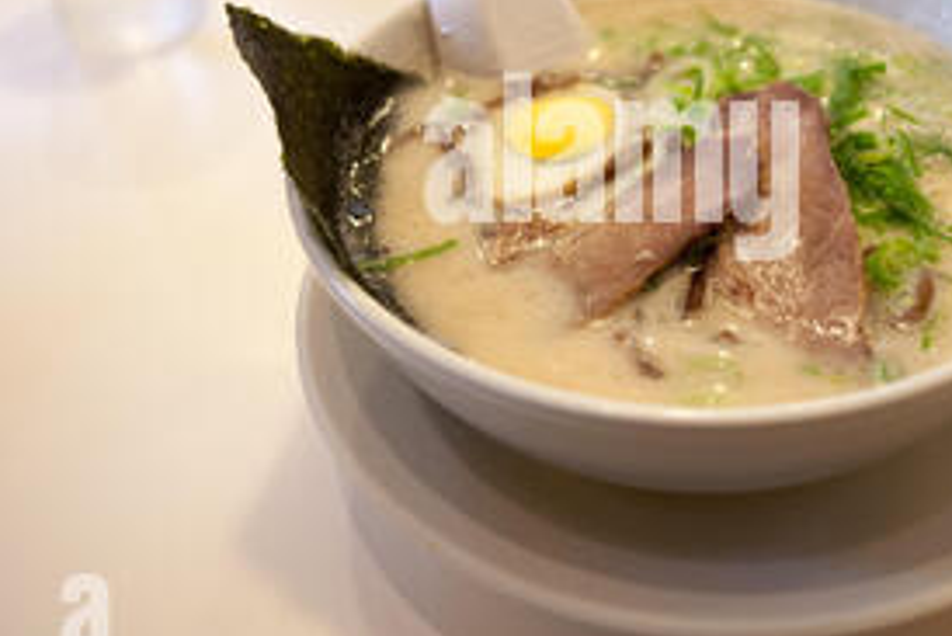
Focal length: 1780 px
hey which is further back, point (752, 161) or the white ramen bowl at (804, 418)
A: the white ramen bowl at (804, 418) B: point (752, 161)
B
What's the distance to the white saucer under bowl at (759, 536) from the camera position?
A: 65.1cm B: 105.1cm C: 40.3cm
C
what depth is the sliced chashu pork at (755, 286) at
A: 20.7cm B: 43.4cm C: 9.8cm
B
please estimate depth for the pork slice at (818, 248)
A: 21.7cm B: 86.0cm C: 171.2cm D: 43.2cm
D
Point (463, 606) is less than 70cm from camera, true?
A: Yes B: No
A
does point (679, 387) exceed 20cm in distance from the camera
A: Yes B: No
A
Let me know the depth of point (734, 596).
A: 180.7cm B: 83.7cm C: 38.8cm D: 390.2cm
C
